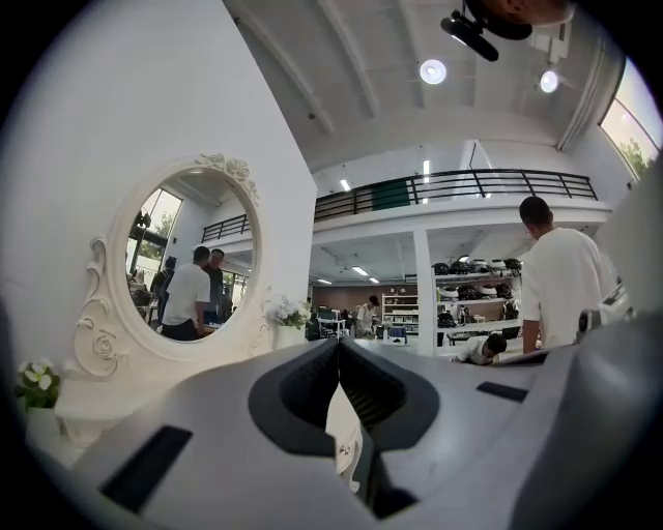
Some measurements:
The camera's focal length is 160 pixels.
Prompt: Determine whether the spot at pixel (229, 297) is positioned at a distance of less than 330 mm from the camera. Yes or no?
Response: No.

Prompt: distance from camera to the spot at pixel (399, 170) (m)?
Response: 4.249 m.

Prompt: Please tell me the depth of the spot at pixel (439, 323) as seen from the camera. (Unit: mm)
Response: 2258 mm.

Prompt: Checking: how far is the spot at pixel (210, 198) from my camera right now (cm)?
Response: 43.8 cm.

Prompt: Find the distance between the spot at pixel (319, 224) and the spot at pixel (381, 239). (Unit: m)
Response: 1.373 m.

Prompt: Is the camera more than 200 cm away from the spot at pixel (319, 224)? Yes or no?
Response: Yes.

